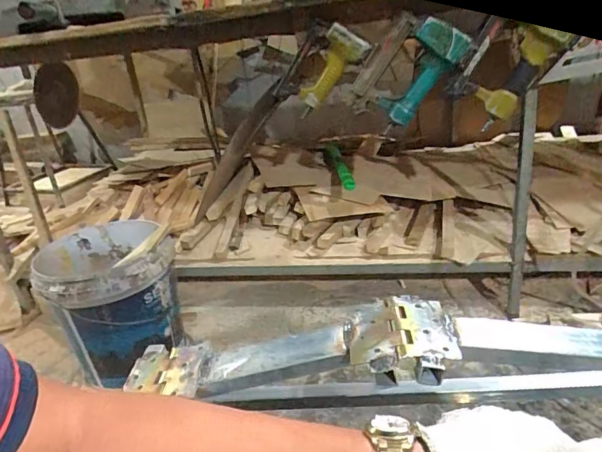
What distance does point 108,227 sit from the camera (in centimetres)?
113.3

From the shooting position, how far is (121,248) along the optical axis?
115.3cm

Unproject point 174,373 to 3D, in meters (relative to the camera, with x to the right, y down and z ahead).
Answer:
(-0.127, 0.147, 0.427)

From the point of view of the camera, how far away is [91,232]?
3.708 ft

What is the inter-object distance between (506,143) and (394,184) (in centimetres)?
60.9

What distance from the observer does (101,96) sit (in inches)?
99.10

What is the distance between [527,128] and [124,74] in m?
2.066

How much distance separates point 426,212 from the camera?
3.779ft

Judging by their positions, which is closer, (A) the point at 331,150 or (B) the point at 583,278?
(B) the point at 583,278

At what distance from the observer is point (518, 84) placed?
2.495 feet

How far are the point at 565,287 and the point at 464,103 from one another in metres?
0.711

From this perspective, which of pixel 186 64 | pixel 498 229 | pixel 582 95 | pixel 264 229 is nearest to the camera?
pixel 498 229

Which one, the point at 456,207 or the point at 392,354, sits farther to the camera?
the point at 456,207

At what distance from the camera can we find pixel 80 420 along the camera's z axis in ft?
0.980

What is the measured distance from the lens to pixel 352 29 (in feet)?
2.560

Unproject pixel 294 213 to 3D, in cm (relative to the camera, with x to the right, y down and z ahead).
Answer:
(-1.7, -3.4, 114.9)

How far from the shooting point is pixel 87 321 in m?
0.909

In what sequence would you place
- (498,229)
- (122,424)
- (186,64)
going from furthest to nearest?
(186,64)
(498,229)
(122,424)

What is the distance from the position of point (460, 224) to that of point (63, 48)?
1.035 metres

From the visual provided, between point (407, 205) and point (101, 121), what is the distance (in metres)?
2.156

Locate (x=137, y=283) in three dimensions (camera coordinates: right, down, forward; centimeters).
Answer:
(-34.8, 12.3, 91.4)

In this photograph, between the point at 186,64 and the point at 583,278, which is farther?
the point at 186,64

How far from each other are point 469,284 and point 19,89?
2448 millimetres
